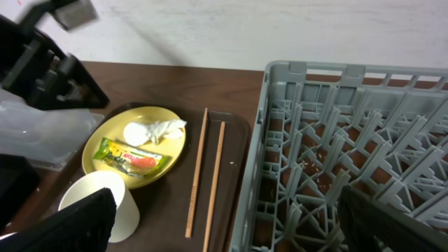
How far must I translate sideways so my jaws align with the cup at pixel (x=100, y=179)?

159 millimetres left.

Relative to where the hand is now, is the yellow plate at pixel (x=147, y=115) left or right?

Left.

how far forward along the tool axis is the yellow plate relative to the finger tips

359 millimetres.

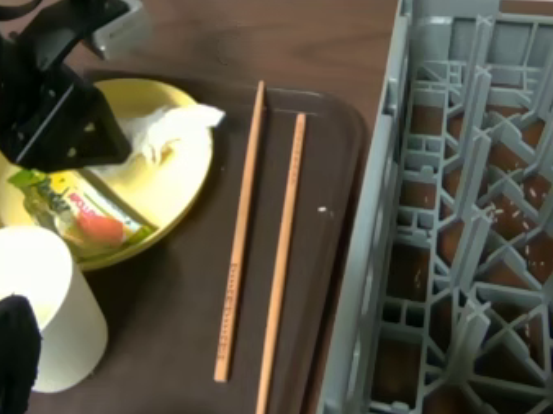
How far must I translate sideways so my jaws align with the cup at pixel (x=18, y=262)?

150 millimetres left.

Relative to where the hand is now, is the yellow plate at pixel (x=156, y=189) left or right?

Left.

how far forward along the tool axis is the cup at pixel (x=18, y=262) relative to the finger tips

167 millimetres.

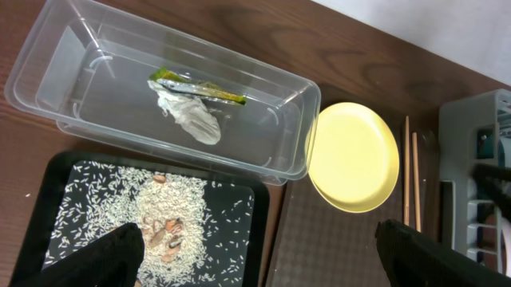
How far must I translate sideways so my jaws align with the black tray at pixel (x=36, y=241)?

257 millimetres left.

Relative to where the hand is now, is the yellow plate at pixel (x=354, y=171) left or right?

Right.

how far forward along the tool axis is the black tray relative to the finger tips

146 millimetres.

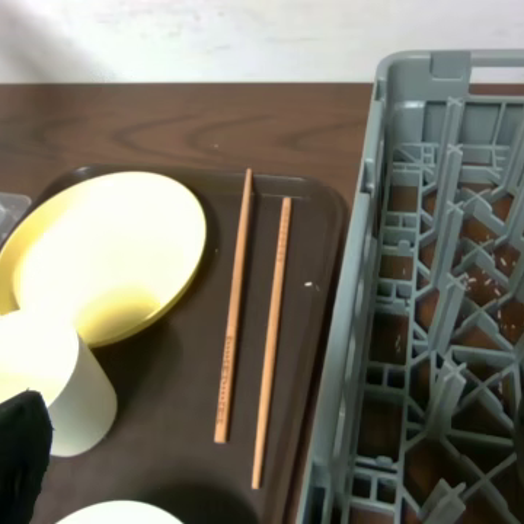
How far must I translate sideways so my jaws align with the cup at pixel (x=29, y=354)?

148 millimetres left.

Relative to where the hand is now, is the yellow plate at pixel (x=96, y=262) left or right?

Left.

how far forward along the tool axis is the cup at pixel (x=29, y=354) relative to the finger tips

163 millimetres.

